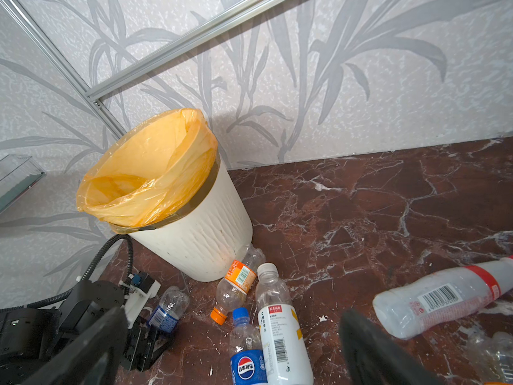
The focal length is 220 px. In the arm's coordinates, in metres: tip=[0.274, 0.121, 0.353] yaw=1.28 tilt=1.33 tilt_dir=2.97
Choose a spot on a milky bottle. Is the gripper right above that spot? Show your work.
Milky bottle: at (449, 300)
Going straight down, the gripper lands: below the image
Gap right in the image ≈ 0.177 m
Gap up in the image ≈ 0.088 m
Image right, in the arm's axes = (cos(yaw), sin(yaw)) = (cos(1.28), sin(1.28)) = (0.287, 0.958)
Image up, in the arm's axes = (-sin(yaw), cos(yaw)) = (-0.958, 0.287)
Move = gap right · image right + gap up · image up = 0.177 · (0.287, 0.958) + 0.088 · (-0.958, 0.287) = (-0.034, 0.195) m
New position = tip + move = (0.274, 0.121) + (-0.034, 0.195) = (0.240, 0.316) m
Length of the move = √((-0.034)² + 0.195²) = 0.198 m
Lined up (within 0.02 m)? 0.198 ≥ 0.02, so no
